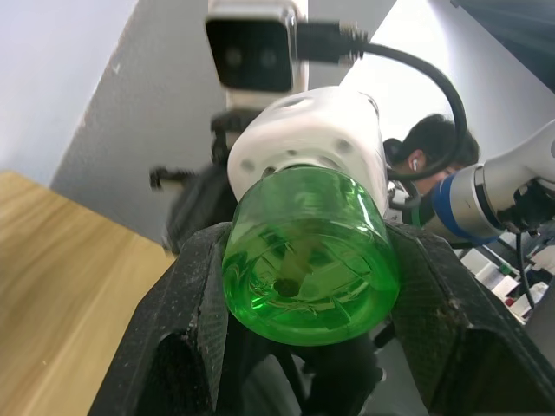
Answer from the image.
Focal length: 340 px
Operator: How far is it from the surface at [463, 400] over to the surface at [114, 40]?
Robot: Around 30.2 in
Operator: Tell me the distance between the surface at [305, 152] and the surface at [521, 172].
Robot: Around 8.5 in
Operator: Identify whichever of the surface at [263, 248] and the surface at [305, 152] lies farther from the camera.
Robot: The surface at [305, 152]
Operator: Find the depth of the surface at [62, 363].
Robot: Around 11.7 in
